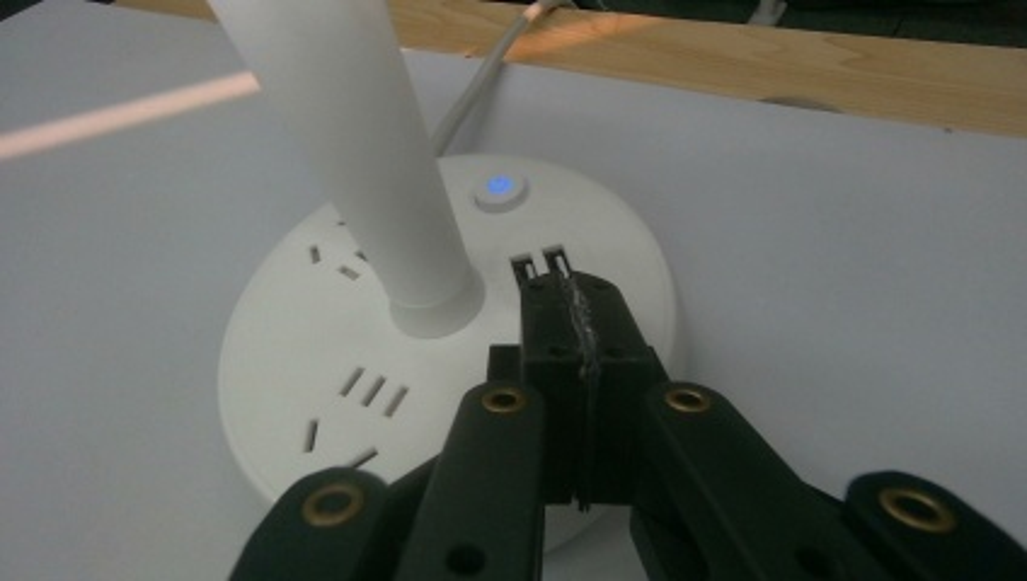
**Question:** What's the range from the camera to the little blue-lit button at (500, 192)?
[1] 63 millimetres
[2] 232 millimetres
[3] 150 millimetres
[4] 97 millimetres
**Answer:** [3]

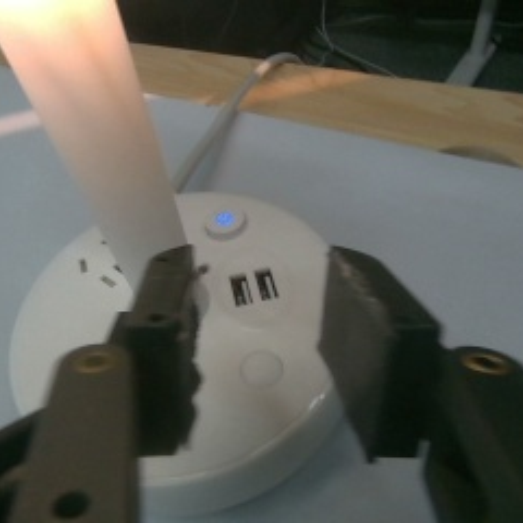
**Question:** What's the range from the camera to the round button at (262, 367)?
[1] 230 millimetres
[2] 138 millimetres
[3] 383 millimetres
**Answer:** [2]

